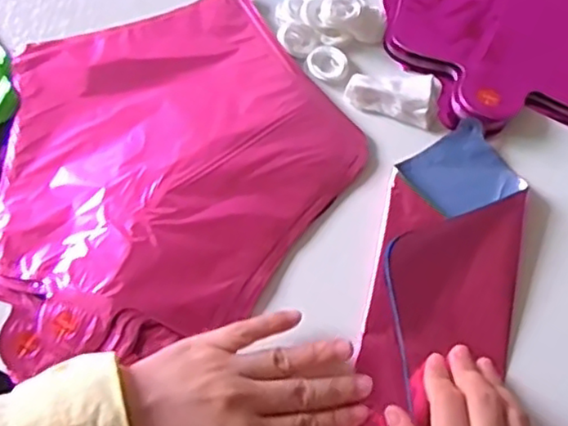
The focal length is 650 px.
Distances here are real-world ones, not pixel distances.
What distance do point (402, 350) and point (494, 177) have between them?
0.424 feet

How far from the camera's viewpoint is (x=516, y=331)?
385 mm

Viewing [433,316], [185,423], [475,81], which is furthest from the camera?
[475,81]

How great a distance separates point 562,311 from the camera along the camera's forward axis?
15.71 inches

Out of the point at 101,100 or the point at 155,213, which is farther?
the point at 101,100

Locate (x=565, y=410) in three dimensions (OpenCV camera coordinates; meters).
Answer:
(0.171, 0.119, 0.384)

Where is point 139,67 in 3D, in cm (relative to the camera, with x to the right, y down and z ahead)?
(-10.2, -10.5, 46.8)

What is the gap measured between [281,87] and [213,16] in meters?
0.08

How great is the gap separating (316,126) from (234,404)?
0.623 feet

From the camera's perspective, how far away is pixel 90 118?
45.8cm

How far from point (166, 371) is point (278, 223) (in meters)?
0.12

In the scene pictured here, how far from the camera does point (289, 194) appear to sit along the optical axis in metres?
0.42

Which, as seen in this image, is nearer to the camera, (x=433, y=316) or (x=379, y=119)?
(x=433, y=316)

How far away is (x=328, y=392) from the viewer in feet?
1.21

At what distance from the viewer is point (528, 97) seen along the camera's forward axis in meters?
0.43

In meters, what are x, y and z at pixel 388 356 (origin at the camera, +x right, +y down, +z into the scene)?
(0.063, 0.086, 0.387)

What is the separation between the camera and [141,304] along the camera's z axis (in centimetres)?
40.2

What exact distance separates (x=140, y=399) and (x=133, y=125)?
19.0cm

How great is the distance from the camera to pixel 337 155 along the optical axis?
0.43m

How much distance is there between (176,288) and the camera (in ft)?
1.33

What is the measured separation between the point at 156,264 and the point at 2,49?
21.5 cm

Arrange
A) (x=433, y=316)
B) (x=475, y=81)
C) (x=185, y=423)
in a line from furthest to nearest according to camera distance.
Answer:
(x=475, y=81)
(x=433, y=316)
(x=185, y=423)
